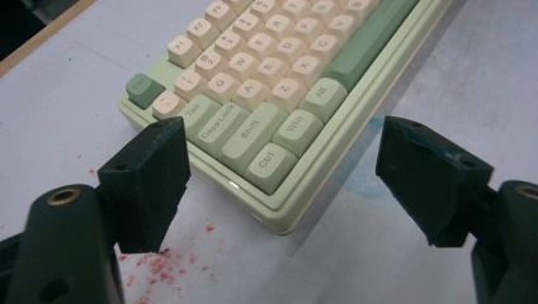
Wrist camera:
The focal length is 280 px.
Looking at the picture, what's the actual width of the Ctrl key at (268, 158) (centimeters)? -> Around 2.2 cm.
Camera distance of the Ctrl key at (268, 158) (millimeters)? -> Around 132 mm.
